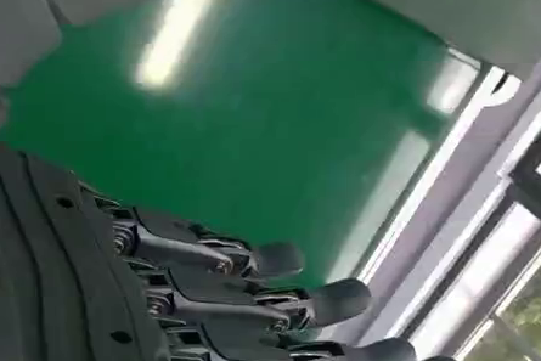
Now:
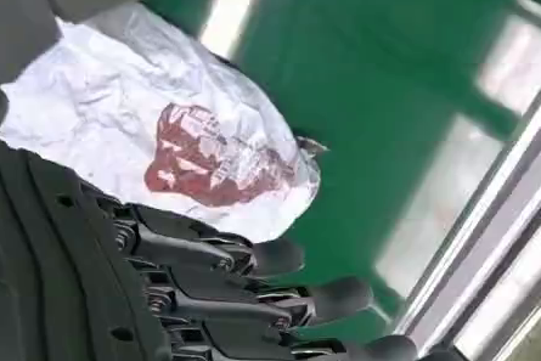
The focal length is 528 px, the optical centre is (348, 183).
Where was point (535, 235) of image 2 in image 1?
[479, 250]
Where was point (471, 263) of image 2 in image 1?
[415, 277]
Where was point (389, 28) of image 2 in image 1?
[261, 76]
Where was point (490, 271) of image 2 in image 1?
[435, 285]
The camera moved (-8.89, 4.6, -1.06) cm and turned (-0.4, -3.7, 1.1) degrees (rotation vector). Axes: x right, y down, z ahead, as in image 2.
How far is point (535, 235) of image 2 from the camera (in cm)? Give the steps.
Match in image 1: (479, 250)
Lens distortion: small
Corrected for the turn = (479, 250) rotated by (0.4, 3.7, -1.1) degrees = (517, 245)
Parallax in x = 517 - 535 = -18 px
Pixels from centre = 517 - 348 = 169 px
Depth = (focal length × move right - pixels from centre × move ahead) / parallax = (528 × (-8.89) - 169 × (-1.06)) / (-18) = (-4693.92 - (-179.14)) / (-18) = -4514.78 / (-18) = 250.8 cm
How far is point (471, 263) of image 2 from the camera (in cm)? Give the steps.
Match in image 1: (415, 277)
Lens distortion: small
Corrected for the turn = (415, 277) rotated by (0.4, 3.7, -1.1) degrees = (452, 273)
Parallax in x = 452 - 471 = -19 px
Pixels from centre = 452 - 348 = 104 px
Depth = (focal length × move right - pixels from centre × move ahead) / parallax = (528 × (-8.89) - 104 × (-1.06)) / (-19) = (-4693.92 - (-110.24)) / (-19) = -4583.68 / (-19) = 241.2 cm
